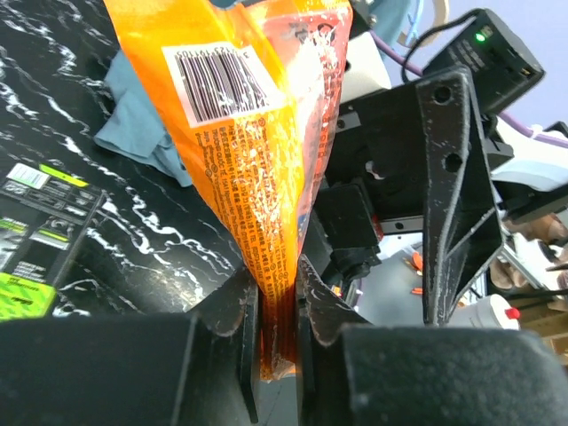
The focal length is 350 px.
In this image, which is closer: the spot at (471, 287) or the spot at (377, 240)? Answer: the spot at (377, 240)
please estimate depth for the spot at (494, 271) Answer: approximately 1.419m
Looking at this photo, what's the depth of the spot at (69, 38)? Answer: approximately 0.594m
